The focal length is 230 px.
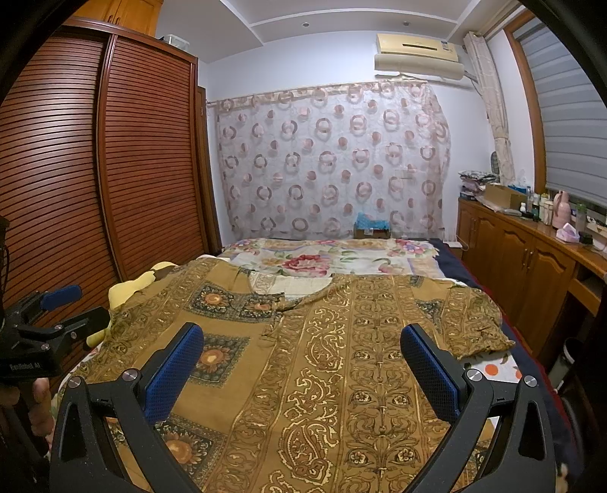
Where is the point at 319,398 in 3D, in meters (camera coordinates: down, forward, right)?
(0.149, 0.217, 0.019)

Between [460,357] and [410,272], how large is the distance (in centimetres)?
91.0

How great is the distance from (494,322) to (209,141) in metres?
2.579

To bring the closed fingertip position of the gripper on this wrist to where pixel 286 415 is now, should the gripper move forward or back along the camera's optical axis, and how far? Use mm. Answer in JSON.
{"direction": "forward", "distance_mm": 68}

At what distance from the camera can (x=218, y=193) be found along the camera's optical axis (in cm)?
228.9

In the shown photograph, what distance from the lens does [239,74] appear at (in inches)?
71.79

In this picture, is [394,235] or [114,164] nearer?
[114,164]

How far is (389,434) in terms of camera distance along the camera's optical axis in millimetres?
162

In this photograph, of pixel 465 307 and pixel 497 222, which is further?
pixel 497 222

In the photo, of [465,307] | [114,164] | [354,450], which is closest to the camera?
[354,450]

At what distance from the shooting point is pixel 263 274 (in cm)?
51.1

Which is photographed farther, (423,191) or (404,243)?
(423,191)

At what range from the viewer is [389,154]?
1.883 metres

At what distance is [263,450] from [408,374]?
7.07 inches

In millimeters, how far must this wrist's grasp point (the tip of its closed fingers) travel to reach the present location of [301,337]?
209

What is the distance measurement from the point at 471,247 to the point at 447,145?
96.0 centimetres

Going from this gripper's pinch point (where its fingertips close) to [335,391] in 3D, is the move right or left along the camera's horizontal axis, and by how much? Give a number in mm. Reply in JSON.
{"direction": "right", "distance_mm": 36}

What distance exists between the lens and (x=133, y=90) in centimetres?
65.9

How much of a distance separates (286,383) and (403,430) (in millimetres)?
142

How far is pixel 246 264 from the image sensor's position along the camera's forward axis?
1.312 m

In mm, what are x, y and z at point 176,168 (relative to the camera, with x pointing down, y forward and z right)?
(-499, 1108, -693)

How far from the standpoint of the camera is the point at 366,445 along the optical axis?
154mm

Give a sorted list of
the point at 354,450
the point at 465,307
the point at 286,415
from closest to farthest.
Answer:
the point at 354,450 < the point at 286,415 < the point at 465,307

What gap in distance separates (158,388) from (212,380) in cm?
22.5

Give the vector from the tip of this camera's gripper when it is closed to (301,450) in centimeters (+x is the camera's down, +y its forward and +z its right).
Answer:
(13.2, 2.5, -0.1)

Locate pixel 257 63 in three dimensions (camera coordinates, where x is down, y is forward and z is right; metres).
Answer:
(-1.993, 1.753, -0.452)

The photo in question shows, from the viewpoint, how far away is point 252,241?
5.364ft
